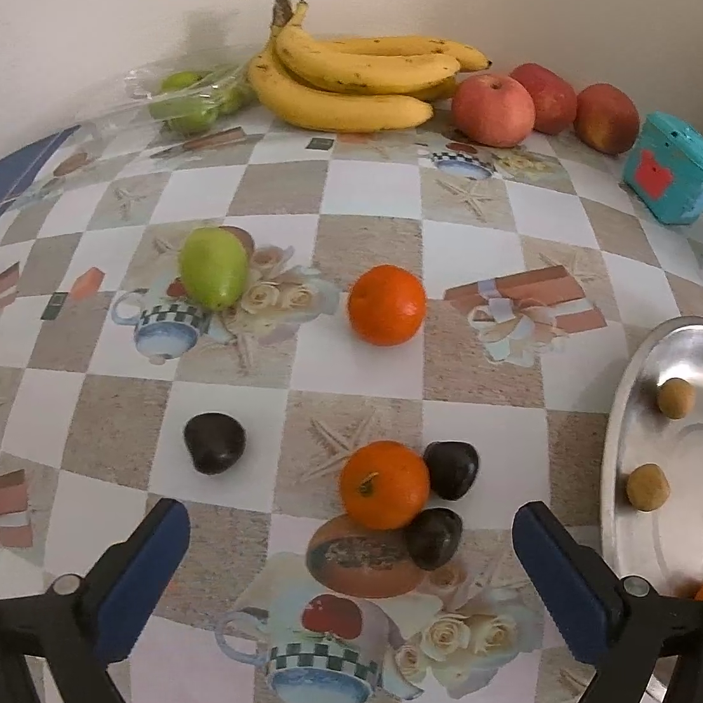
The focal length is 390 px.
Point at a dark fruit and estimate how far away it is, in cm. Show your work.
Location: (215, 440)
Edge pixels: (205, 413), (227, 469)
Apparent size = √((227 − 205)² + (469 − 413)²) = 60 px
Actual size ≈ 2.7 cm
Distance from the camera = focal length × actual size ÷ apparent size = 390 × 2.7 ÷ 60 = 17.6 cm
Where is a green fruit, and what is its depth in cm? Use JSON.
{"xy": [212, 256], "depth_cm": 18.9}
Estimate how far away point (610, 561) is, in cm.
12.4
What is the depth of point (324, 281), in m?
0.219
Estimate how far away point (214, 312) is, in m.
0.215
